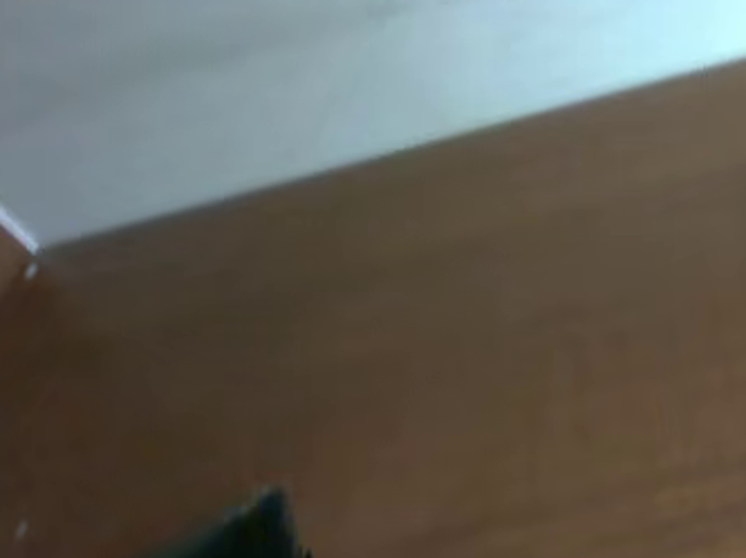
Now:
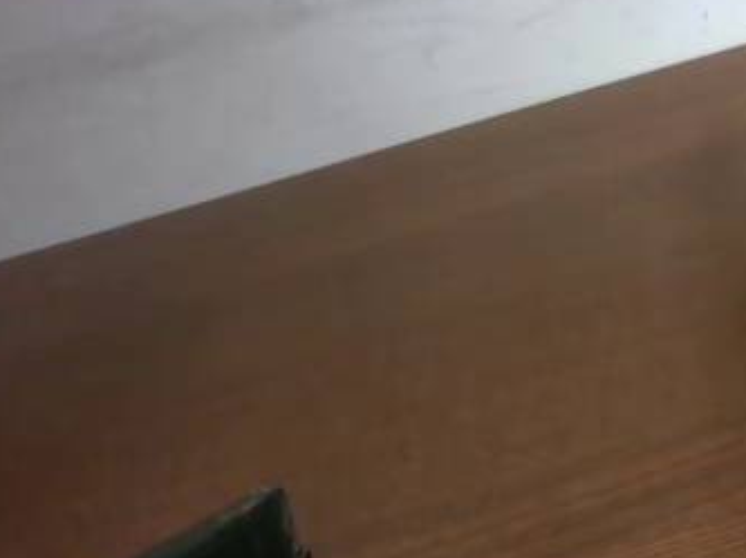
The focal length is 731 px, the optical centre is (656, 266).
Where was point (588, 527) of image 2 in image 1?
[675, 531]
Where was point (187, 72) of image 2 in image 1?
[286, 60]
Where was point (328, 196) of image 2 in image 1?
[416, 179]
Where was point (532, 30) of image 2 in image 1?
[609, 23]
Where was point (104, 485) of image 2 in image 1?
[251, 457]
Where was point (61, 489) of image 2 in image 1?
[215, 457]
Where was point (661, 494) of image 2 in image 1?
[739, 506]
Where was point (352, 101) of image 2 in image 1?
[438, 88]
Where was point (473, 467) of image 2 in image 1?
[573, 467]
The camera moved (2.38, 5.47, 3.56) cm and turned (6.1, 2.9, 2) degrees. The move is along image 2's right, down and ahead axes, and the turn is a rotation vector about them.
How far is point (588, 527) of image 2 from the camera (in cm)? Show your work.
In image 1: (675, 531)
Lens distortion: small
Corrected for the turn = (675, 531) rotated by (-6.1, -2.9, -2) degrees = (649, 623)
Shift in y = 623 - 527 = 96 px
Pixels from centre = 623 - 266 = 357 px
Depth = (focal length · move down - pixels from centre · move ahead) / shift = (731 · 5.47 - 357 · 3.56) / 96 = (3998.57 - 1270.92) / 96 = 2727.65 / 96 = 28.4 cm
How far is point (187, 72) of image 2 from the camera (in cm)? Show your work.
In image 1: (286, 60)
Lens distortion: small
Corrected for the turn = (286, 60) rotated by (-6.1, -2.9, -2) degrees = (242, 151)
Shift in y = 151 - 72 = 79 px
Pixels from centre = 151 - 266 = -115 px
Depth = (focal length · move down - pixels from centre · move ahead) / shift = (731 · 5.47 - (-115) · 3.56) / 79 = (3998.57 - (-409.4)) / 79 = 4407.97 / 79 = 55.8 cm
